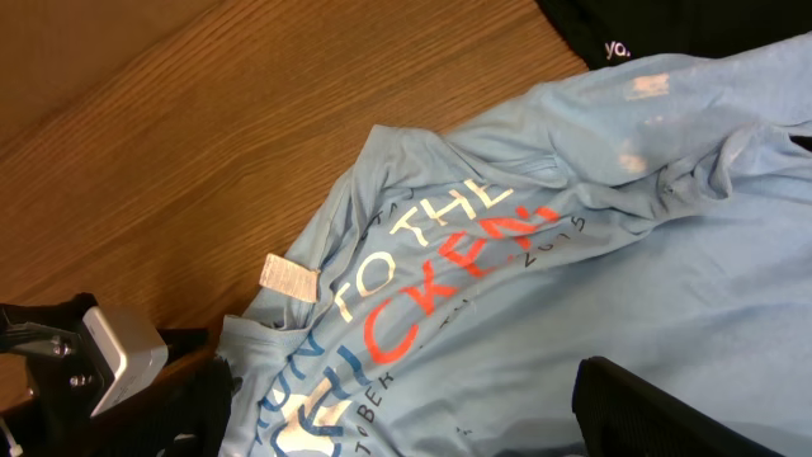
If you pull the light blue T-shirt near (528, 243) toward the centre of the photo, on which side of it are you, right or left?
a: left
b: right
a
Which direction in the picture, left or right, would the white tag near (288, 278) travel if it were pushed directly toward the gripper?
a: left
b: right
b
A crop window starts centred on the image; to move it farther from the light blue T-shirt near (528, 243), should it slide left or right?
a: right
b: left
b
